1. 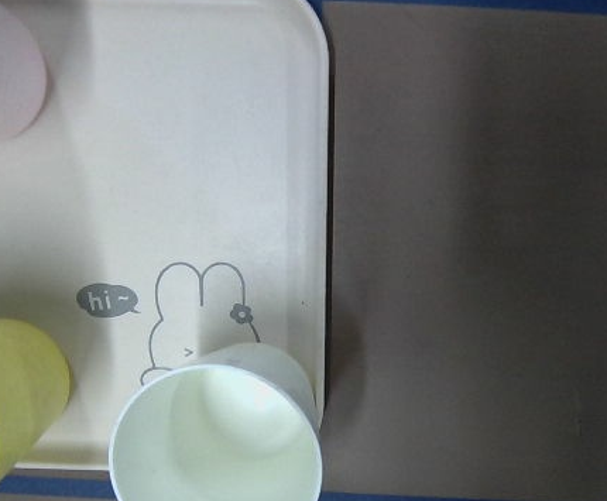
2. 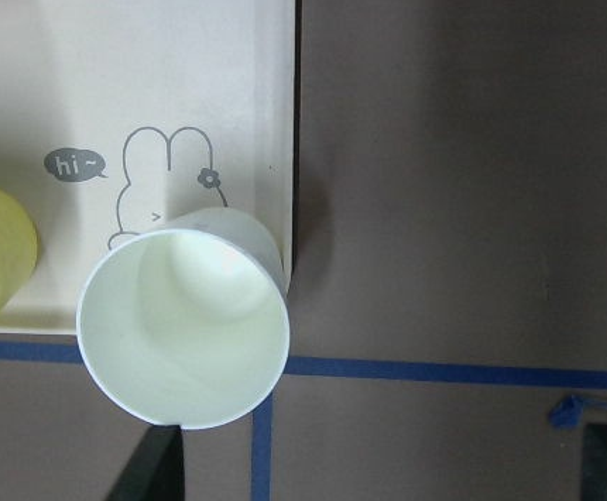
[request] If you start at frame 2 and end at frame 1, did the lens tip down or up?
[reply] up
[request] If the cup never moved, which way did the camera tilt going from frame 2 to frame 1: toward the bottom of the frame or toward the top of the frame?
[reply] toward the top of the frame
